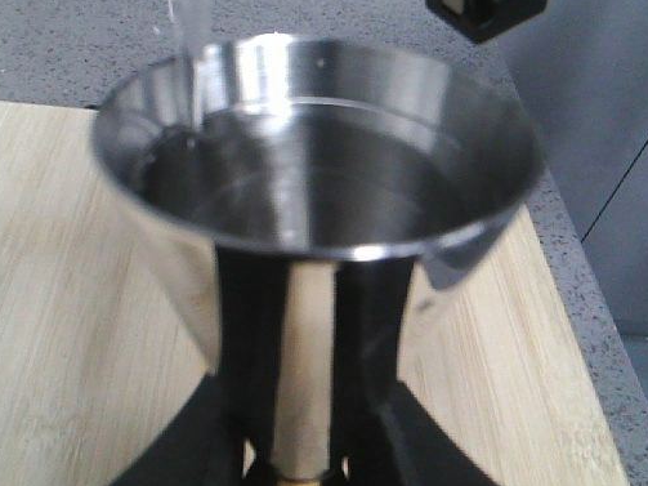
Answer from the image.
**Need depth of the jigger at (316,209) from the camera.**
Roughly 109 mm.

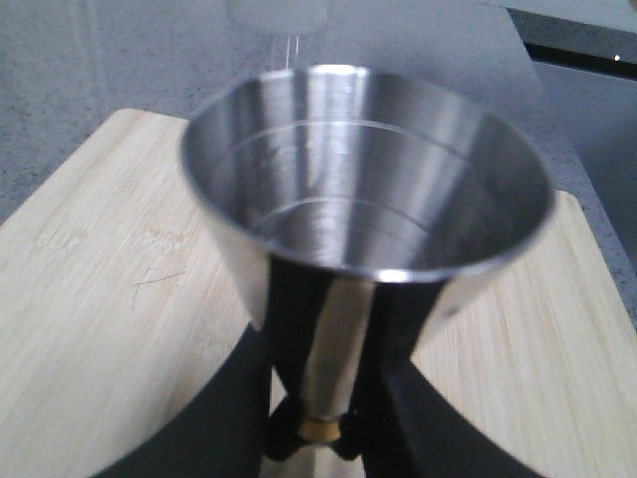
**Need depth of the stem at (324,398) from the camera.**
Roughly 83 mm.

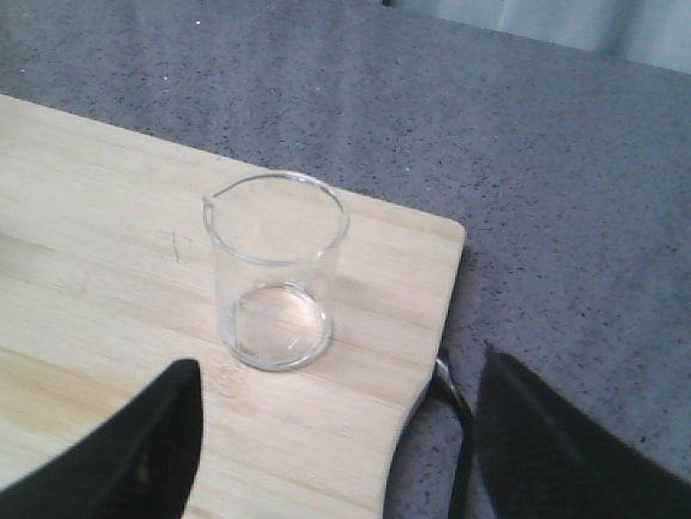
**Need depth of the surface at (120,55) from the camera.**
Roughly 430 mm.

